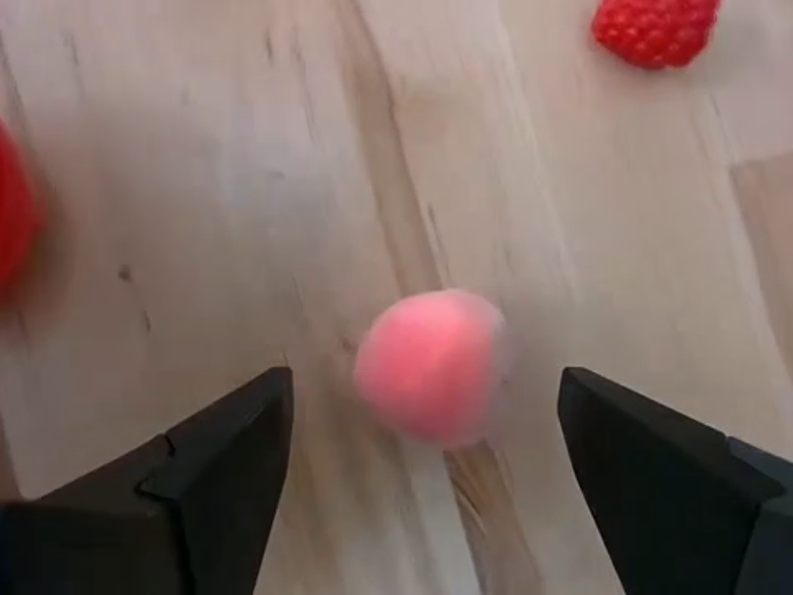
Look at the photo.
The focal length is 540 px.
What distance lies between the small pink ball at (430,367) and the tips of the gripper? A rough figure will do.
1 cm
